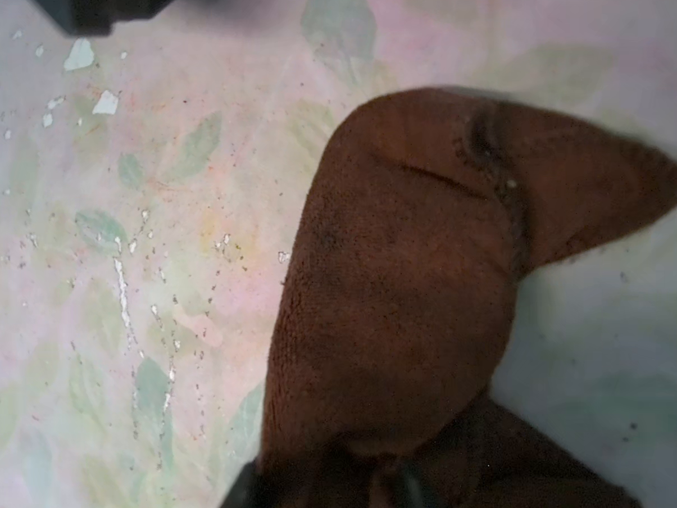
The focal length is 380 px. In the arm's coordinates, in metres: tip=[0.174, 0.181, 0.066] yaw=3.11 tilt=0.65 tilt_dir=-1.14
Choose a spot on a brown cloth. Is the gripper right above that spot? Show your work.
Brown cloth: at (405, 260)
Going straight down, the gripper lands at: (364, 413)
Offset right in the image ~ 0.019 m
Offset up in the image ~ 0.053 m
Image right, in the arm's axes = (cos(yaw), sin(yaw)) = (cos(3.11), sin(3.11)) = (-1.000, 0.032)
Image up, in the arm's axes = (-sin(yaw), cos(yaw)) = (-0.032, -1.000)
Move = offset right * image right + offset up * image up = 0.019 * (-1.000, 0.032) + 0.053 * (-0.032, -1.000) = (-0.021, -0.052) m
Goal = tip + move = (0.174, 0.181) + (-0.021, -0.052) = (0.153, 0.129) m
Length of the move = sqrt((-0.021)**2 + (-0.052)**2) = 0.056 m
Lined up (within 0.02 m)? 0.056 >= 0.02, so no
